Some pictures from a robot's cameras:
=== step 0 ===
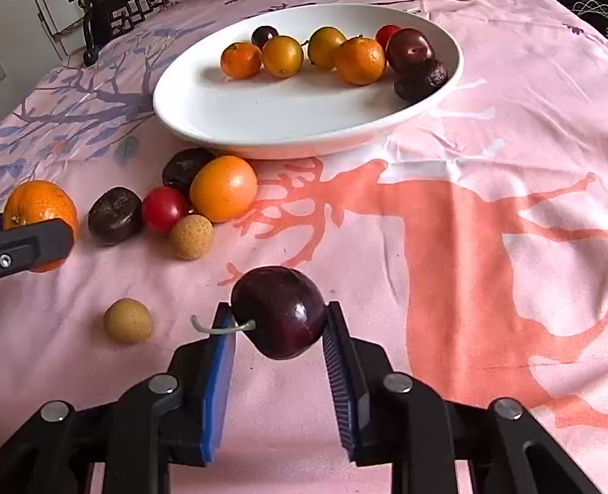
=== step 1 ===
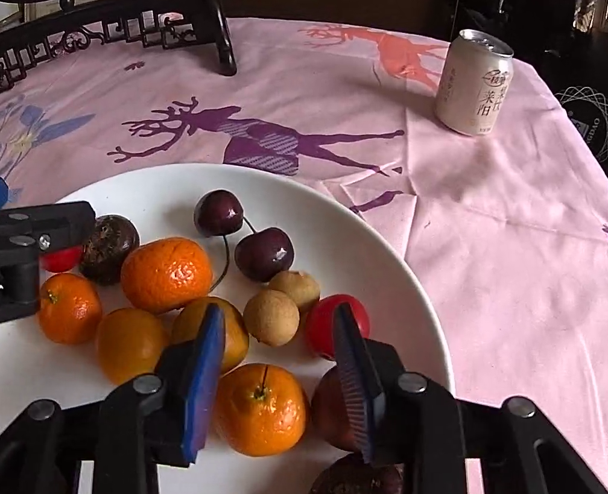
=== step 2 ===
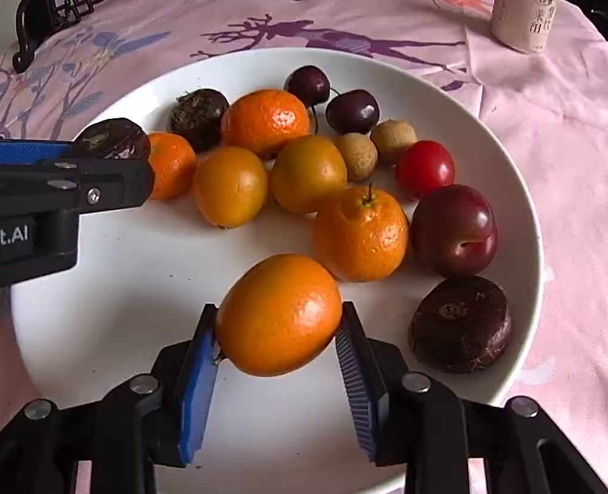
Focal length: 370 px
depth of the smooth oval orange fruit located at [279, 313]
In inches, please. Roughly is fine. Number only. 4
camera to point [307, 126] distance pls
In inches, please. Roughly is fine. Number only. 7
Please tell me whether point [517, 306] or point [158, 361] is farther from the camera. point [517, 306]
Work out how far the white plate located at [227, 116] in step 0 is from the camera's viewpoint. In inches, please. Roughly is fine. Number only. 11
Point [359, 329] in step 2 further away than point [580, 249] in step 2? no
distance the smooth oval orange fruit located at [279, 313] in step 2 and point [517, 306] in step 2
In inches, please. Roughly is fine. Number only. 4
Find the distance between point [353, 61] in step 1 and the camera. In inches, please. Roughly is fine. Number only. 15
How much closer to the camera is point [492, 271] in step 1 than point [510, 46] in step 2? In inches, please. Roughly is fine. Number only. 3
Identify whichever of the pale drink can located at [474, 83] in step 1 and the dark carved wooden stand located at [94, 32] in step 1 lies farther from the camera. dark carved wooden stand
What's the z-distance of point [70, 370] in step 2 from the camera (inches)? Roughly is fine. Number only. 5
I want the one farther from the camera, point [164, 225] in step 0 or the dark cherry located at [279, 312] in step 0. point [164, 225] in step 0
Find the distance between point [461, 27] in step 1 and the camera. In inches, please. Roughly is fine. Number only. 31
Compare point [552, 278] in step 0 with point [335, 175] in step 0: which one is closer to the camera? point [552, 278] in step 0
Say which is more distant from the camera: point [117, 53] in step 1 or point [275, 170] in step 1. point [117, 53] in step 1
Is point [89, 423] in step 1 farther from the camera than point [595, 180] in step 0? no
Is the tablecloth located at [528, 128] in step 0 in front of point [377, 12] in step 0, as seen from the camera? yes
